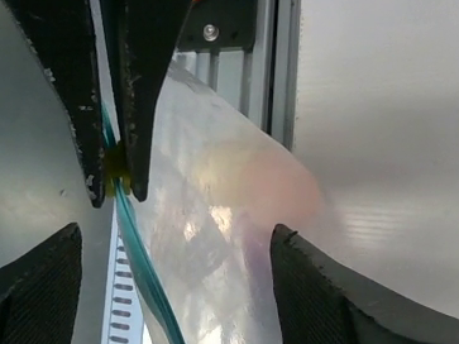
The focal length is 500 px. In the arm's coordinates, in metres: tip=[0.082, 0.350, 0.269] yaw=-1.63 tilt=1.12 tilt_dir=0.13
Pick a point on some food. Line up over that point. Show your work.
Food: at (267, 185)
Going straight down, the gripper lands at: (299, 262)
Error right in the picture ≈ -0.022 m
Error up in the picture ≈ 0.064 m
Picture right, in the arm's axes = (cos(yaw), sin(yaw)) = (cos(-1.63), sin(-1.63)) = (-0.059, -0.998)
Picture up, in the arm's axes = (-sin(yaw), cos(yaw)) = (0.998, -0.059)
Move = error right * picture right + error up * picture up = -0.022 * (-0.059, -0.998) + 0.064 * (0.998, -0.059) = (0.065, 0.018) m
New position = tip + move = (0.082, 0.350) + (0.065, 0.018) = (0.147, 0.368) m
Length of the move = sqrt(0.065^2 + 0.018^2) = 0.067 m
Already lined up (within 0.02 m)? 0.067 >= 0.02, so no
